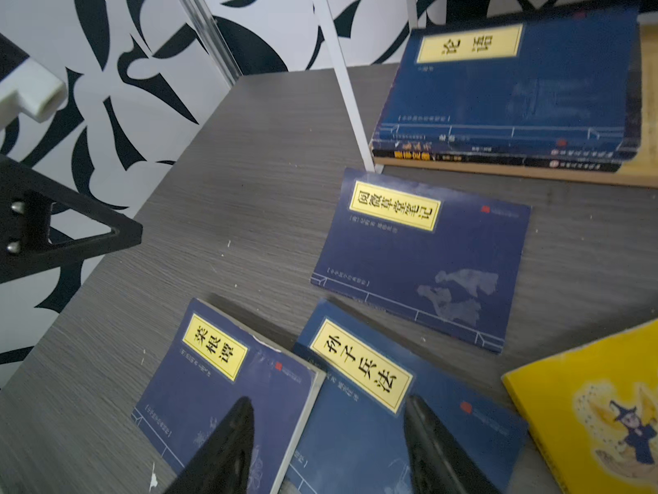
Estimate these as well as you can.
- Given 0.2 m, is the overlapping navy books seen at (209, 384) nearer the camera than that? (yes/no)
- No
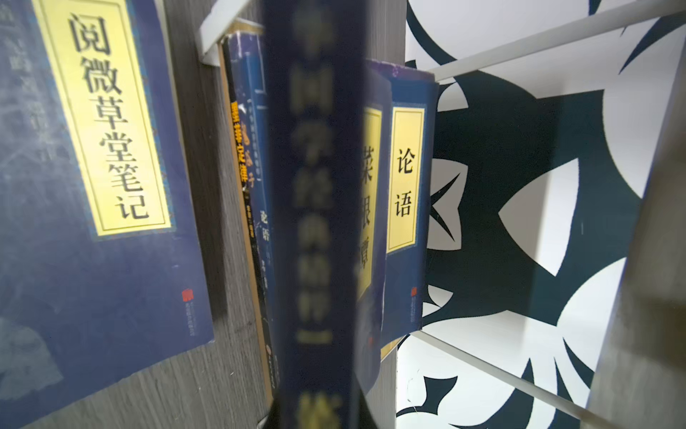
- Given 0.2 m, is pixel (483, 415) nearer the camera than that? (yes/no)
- No
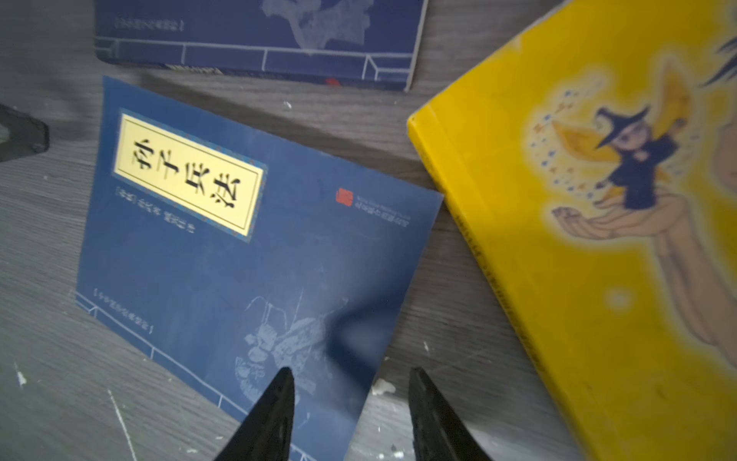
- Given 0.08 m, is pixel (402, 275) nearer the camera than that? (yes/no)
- No
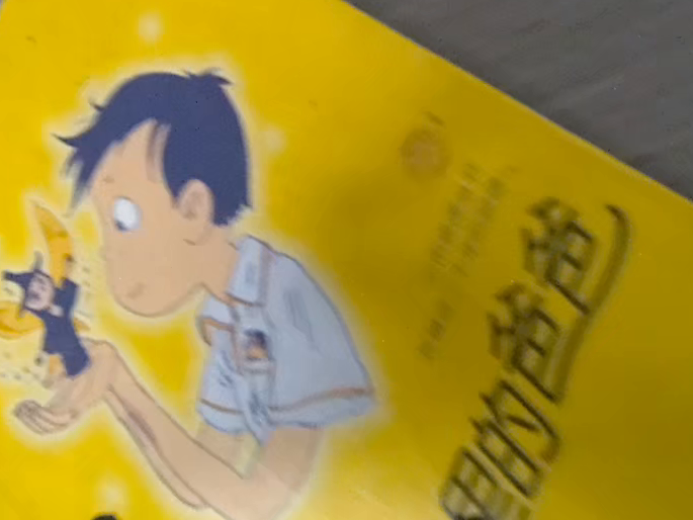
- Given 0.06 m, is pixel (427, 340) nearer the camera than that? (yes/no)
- No
